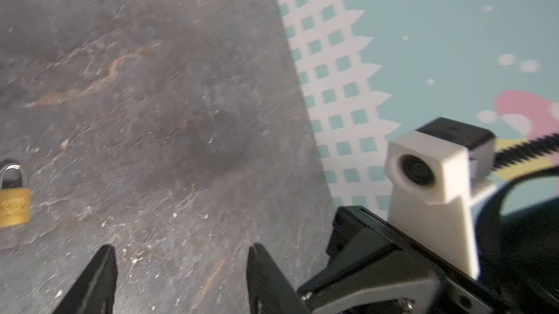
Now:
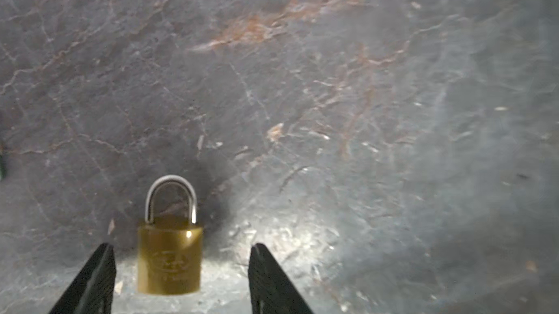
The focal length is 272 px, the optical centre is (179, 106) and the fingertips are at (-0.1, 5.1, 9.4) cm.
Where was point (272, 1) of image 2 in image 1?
[60, 88]
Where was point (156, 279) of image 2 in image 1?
[4, 216]
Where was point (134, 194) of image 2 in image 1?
out of view
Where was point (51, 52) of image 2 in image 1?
out of view
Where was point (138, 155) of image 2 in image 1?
out of view
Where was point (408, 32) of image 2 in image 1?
[115, 104]
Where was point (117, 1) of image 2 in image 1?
out of view
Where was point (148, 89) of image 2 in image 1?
out of view
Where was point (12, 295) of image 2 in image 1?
out of view
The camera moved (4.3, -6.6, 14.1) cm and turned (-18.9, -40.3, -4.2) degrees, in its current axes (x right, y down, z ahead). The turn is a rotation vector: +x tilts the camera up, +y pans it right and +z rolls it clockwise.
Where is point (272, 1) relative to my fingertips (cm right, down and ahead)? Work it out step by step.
Match in image 1: (60, 88)
Lens distortion: small, but non-square pixels can throw off triangulation
Depth by eye ≈ 10.9 cm
Right of the camera ≈ 3.7 cm
Down from the camera ≈ -3.9 cm
Offset = (right, down, depth) − fingertips = (3.7, -3.9, 10.9) − (-0.1, 5.1, 9.4) = (3.8, -9.0, 1.5) cm
Between the fingers? no
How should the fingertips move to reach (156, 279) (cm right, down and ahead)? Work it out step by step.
Match in image 1: (4, 216)
Lens distortion: small
Without the rotation = (4, 216) rotated by (18.9, 40.3, 4.2) degrees = (217, 105)
Parallax in y = 105 − 279 = -174 px
Pixels from centre = 105 − 106 = -1 px
Depth = (focal length × move down − pixels from centre × move ahead) ÷ parallax = (272 × (-6.6) − (-1) × 14.1) ÷ (-174) = (-1795.2 − (-14.1)) ÷ (-174) = -1781.1 ÷ (-174) = 10.2 cm
Right of the camera ≈ -0.9 cm
Down from the camera ≈ 6.1 cm
Offset = (right, down, depth) − fingertips = (-0.9, 6.1, 10.2) − (-0.1, 5.1, 9.4) = (-0.8, 1.0, 0.8) cm
Between the fingers? maybe
